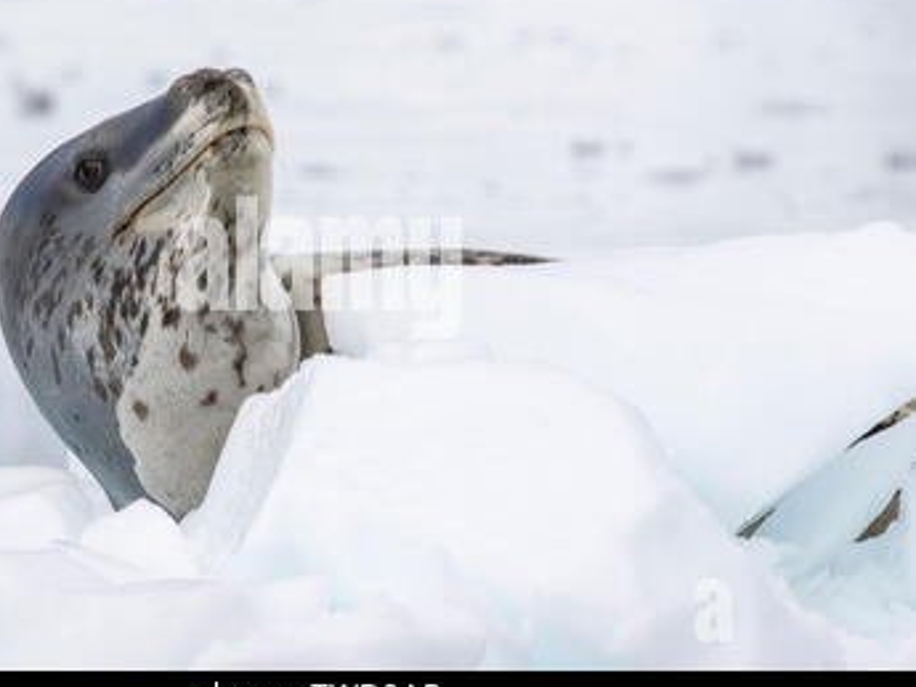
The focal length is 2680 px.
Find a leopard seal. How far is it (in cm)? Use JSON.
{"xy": [160, 287], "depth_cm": 333.8}
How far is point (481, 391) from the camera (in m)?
2.925
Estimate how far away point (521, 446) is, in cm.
285.3
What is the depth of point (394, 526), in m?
2.787
